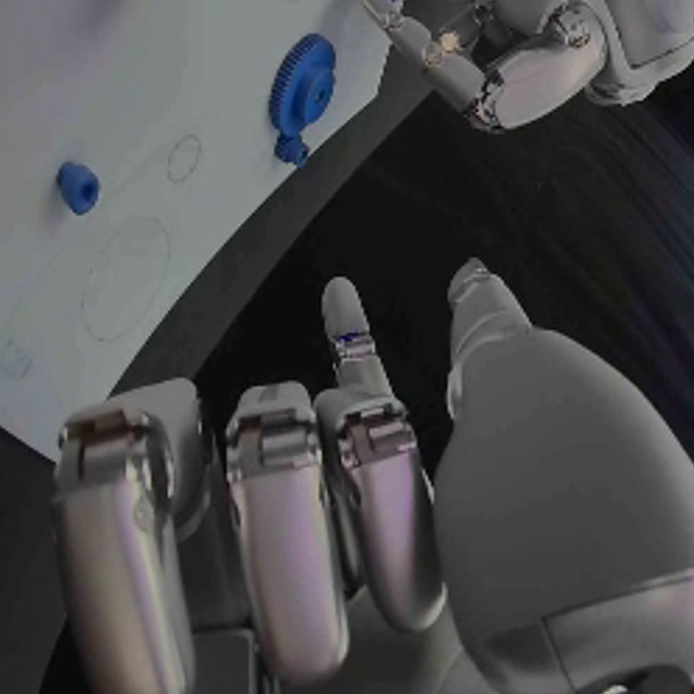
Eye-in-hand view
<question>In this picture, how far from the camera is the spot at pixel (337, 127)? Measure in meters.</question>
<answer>about 0.357 m</answer>
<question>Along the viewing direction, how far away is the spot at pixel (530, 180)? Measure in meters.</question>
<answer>about 1.036 m</answer>
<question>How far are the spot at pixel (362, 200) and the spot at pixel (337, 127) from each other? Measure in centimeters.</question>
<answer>about 52.9 cm</answer>
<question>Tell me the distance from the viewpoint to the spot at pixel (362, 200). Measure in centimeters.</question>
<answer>about 87.4 cm</answer>
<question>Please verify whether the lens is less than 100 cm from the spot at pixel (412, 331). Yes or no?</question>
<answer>yes</answer>
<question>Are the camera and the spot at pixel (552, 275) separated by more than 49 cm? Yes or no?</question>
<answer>yes</answer>
